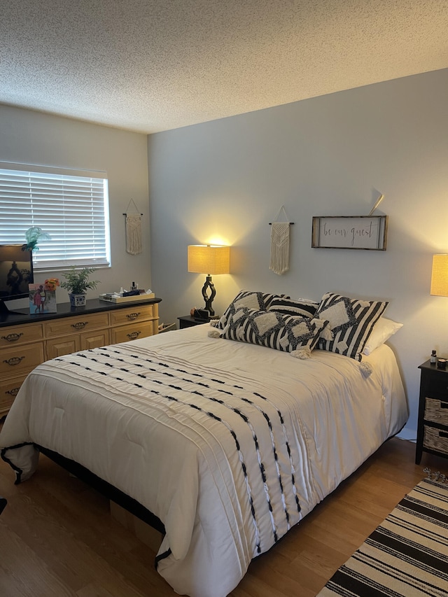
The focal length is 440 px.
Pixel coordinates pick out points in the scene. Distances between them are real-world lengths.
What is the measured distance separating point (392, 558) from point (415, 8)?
2.59m

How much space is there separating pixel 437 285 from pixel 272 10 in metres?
1.83

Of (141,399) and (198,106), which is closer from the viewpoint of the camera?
(141,399)

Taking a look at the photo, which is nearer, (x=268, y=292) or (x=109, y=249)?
(x=268, y=292)

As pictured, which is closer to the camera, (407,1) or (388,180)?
(407,1)

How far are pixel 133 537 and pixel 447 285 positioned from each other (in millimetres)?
2292

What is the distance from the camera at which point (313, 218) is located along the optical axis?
3.60 m

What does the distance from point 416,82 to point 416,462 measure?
254 centimetres

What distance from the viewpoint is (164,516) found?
1771 mm

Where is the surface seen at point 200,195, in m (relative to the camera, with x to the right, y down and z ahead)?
(-0.24, -1.06, 4.50)

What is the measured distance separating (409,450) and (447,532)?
35.0 inches

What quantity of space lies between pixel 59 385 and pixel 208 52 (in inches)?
83.0

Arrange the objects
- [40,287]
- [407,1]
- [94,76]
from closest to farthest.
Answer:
1. [407,1]
2. [94,76]
3. [40,287]

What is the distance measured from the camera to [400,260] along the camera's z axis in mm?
3160

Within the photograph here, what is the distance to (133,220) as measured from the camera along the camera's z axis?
486cm

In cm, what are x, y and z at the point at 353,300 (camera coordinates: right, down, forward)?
(93, 2, 313)

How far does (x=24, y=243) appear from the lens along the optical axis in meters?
3.87

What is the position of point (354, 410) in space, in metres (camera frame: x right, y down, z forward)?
(0.78, 0.67, 2.62)

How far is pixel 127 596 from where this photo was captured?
5.95 feet

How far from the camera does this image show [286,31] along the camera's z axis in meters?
2.31

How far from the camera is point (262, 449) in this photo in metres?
1.96

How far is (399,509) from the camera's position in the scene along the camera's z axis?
2.41 meters

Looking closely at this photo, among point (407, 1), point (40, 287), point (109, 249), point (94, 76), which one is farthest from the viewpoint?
point (109, 249)
